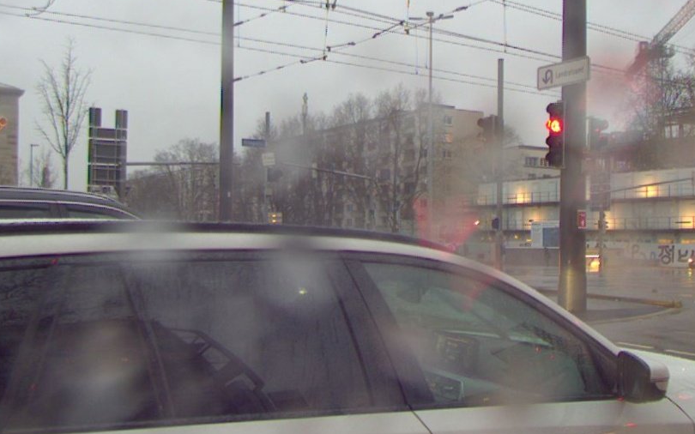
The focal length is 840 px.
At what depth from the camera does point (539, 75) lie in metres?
15.2

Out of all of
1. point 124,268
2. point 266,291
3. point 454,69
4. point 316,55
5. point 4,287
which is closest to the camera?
point 4,287

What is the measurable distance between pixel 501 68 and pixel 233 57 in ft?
32.8

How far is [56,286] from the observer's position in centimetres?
202

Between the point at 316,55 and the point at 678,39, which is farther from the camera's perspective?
the point at 316,55

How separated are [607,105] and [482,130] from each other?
85.6 inches

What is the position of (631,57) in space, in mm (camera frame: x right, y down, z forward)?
(4789, -2590, 14508)

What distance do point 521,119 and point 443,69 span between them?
164cm

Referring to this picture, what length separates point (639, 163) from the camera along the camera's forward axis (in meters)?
81.1

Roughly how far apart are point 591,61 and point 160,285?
44.1ft

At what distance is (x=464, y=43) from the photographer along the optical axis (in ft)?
49.9

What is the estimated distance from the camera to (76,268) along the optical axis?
2.03 meters

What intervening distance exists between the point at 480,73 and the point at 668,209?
68367 mm

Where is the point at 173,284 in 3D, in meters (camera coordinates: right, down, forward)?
(-0.45, 0.16, 2.15)

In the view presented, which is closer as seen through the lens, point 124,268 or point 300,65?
point 124,268

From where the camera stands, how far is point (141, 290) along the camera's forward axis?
2.13m

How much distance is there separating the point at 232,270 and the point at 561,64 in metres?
13.5

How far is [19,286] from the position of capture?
200 cm

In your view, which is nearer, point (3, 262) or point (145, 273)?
point (3, 262)

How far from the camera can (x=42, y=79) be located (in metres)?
22.0

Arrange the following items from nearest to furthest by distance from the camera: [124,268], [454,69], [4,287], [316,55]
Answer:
[4,287] < [124,268] < [454,69] < [316,55]

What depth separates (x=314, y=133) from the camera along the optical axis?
2355 cm

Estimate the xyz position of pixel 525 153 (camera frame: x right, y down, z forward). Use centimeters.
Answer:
(318, -110, 1527)
